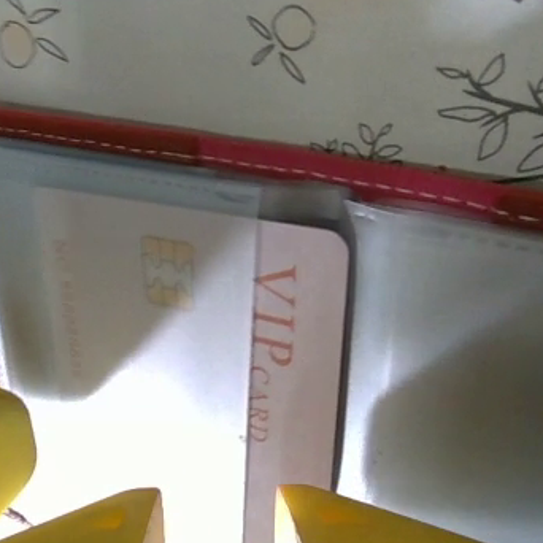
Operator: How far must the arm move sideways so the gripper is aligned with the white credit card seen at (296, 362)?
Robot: right 1.2 centimetres
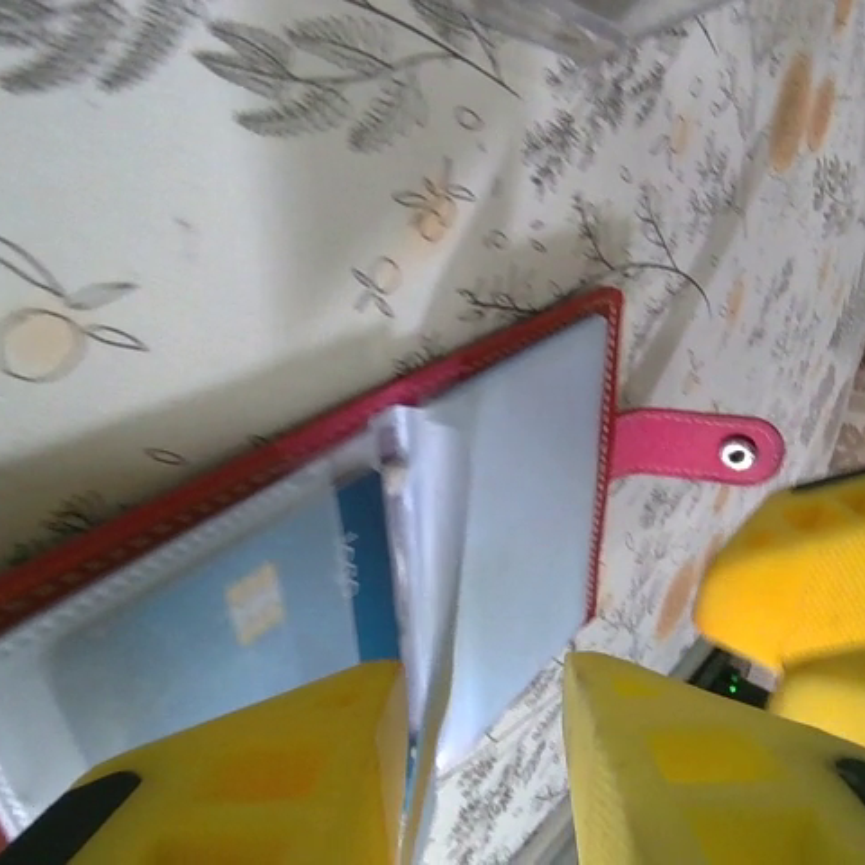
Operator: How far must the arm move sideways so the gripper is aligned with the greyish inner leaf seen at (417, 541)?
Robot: left 1.2 centimetres
